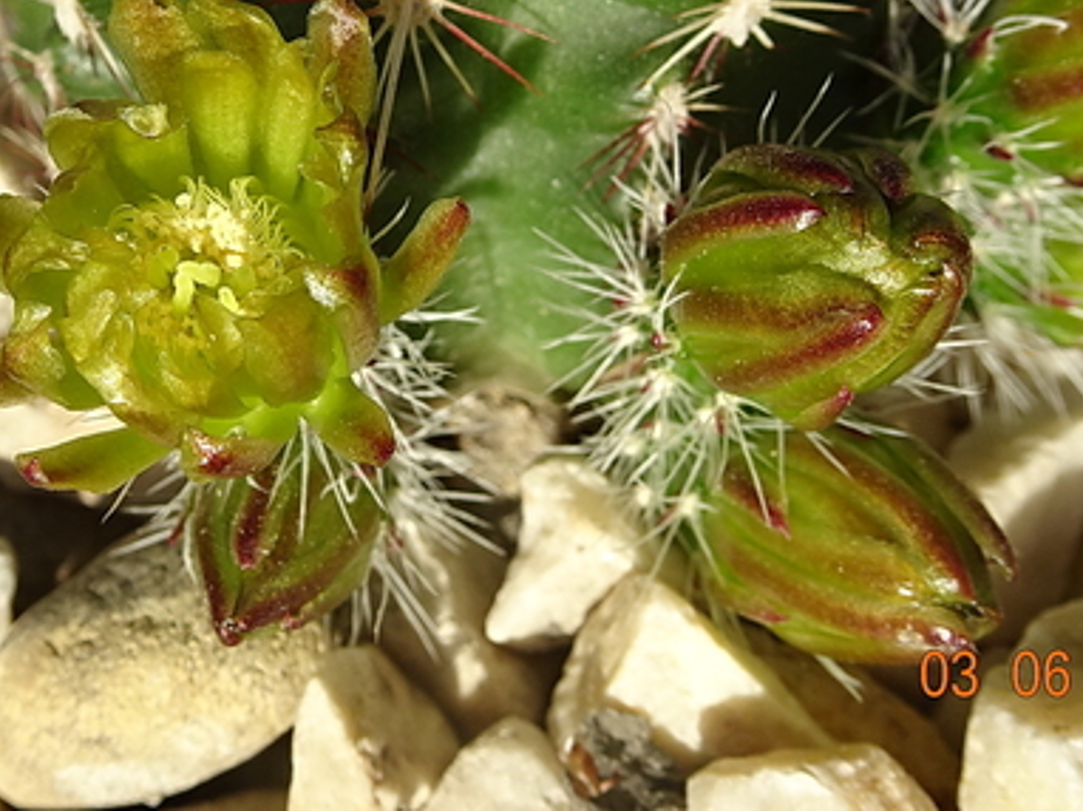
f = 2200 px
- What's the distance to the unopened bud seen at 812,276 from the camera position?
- 9.9 centimeters.
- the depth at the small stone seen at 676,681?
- 11.2 centimeters.
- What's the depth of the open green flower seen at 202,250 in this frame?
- 9.4 centimeters.
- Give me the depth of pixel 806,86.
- 11.6 centimeters.
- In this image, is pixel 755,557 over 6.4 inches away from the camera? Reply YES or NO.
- NO.
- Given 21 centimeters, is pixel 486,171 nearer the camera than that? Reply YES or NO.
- YES.
